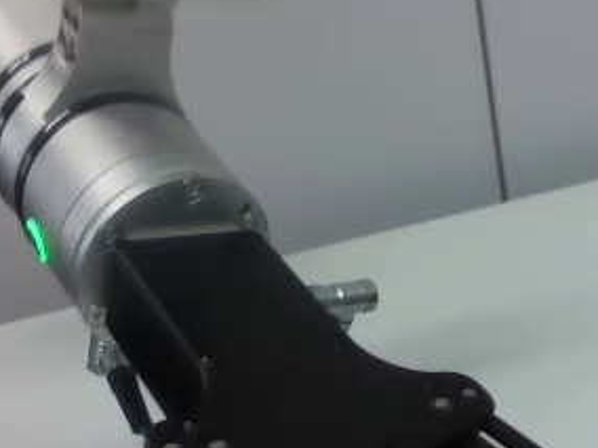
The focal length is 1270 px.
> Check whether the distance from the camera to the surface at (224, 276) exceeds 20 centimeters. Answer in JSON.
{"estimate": true}
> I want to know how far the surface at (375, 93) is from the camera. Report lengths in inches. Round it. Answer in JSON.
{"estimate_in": 31}
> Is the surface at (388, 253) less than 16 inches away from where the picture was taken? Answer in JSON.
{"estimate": false}
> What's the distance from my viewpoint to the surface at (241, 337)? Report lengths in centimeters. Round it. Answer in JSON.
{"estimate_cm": 33}
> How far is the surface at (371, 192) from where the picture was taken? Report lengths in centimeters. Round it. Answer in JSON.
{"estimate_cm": 80}
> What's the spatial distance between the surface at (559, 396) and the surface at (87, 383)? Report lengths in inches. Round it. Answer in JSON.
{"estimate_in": 9}
